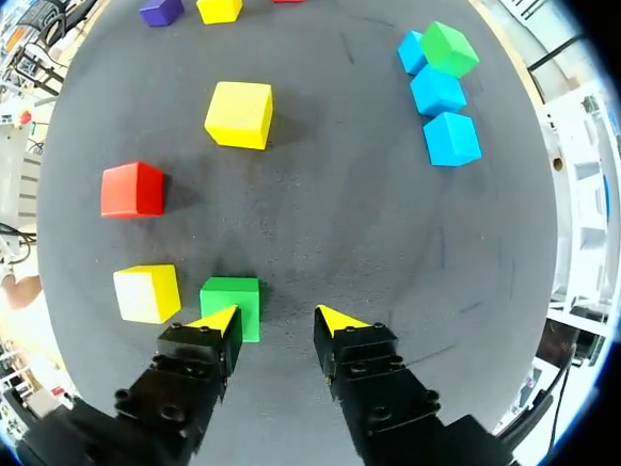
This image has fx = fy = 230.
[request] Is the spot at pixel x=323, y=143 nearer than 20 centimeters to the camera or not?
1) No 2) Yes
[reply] 2)
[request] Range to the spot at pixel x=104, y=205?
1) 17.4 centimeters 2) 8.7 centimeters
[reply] 2)
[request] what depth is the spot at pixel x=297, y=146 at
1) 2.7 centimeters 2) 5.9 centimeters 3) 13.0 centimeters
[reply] 3)
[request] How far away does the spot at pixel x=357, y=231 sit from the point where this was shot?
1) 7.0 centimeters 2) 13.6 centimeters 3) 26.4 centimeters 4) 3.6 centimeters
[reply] 2)
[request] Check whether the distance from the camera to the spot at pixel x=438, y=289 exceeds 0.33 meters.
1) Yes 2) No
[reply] 2)
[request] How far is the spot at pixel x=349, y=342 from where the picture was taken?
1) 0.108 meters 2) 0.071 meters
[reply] 2)
